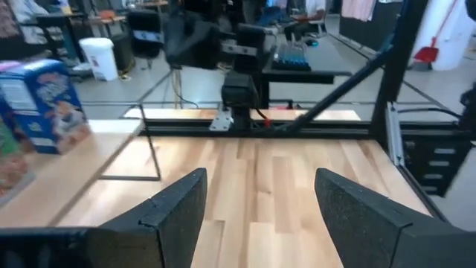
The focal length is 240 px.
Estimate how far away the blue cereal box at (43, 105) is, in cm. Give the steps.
Real size ~ 13.0 cm
Endpoints: (26, 63), (63, 153)
Size in the image = sqrt((63 - 26)**2 + (153 - 63)**2) = 97 px
Distance = focal length * real size / size in the image = 240 * 13.0 / 97 = 32.2 cm
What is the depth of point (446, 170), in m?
0.636
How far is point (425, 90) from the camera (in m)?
3.131
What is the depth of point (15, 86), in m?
0.302
